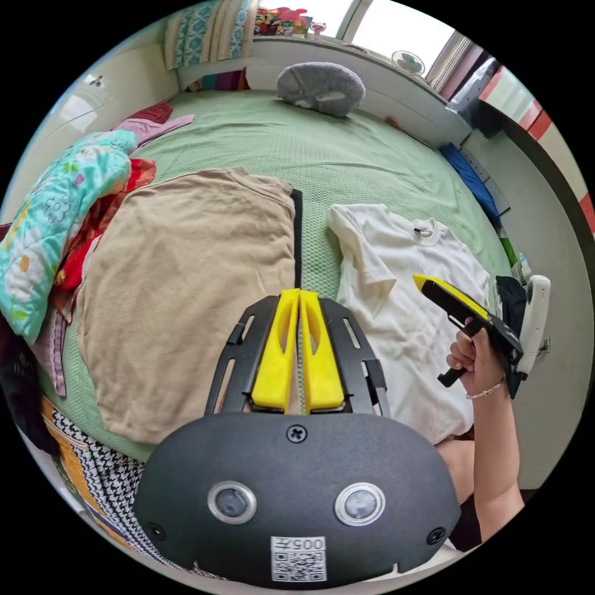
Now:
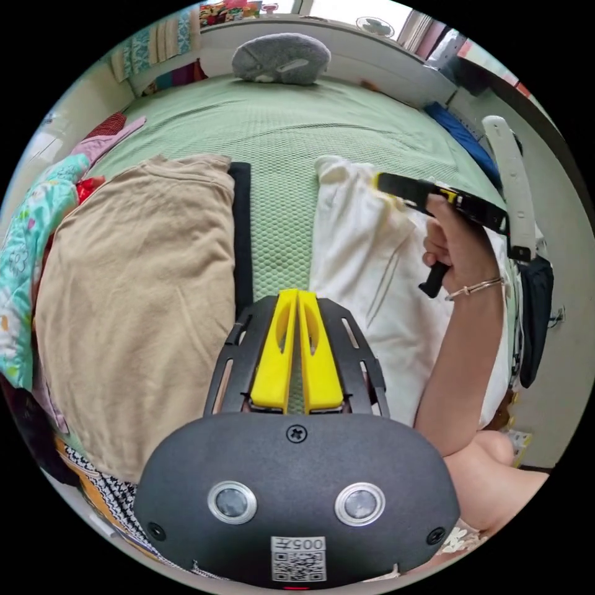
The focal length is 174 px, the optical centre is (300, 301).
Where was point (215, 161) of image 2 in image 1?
[283, 186]
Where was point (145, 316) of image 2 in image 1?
[229, 283]
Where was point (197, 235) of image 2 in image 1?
[273, 237]
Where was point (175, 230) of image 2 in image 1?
[257, 230]
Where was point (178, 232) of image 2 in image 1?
[259, 232]
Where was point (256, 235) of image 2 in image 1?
[302, 247]
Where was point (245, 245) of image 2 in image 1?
[298, 252]
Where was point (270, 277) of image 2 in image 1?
[310, 277]
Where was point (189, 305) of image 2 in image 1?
[266, 282]
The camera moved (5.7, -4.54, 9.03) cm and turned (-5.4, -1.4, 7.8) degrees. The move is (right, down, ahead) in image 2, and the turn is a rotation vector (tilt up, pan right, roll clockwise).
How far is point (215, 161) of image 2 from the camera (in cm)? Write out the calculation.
Match in image 1: (283, 186)
Lens distortion: too large to triangulate
Depth by eye ≈ 16.7 cm
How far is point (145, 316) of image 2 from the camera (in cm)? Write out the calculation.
Match in image 1: (229, 283)
Lens distortion: too large to triangulate
Depth by eye ≈ 12.7 cm
